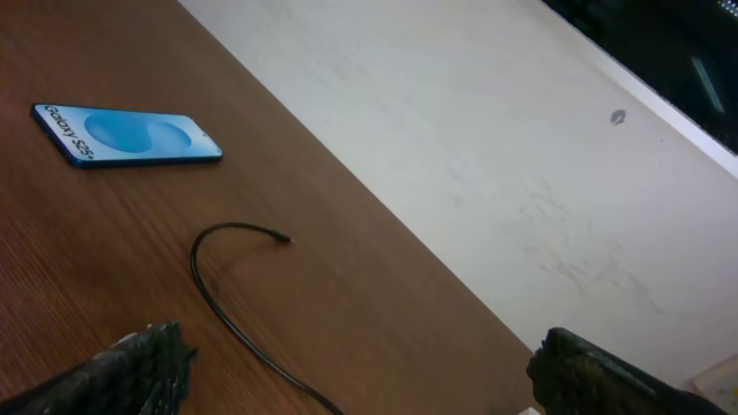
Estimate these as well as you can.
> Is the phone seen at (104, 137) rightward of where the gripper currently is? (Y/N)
N
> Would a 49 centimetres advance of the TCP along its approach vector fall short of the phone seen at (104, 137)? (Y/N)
N
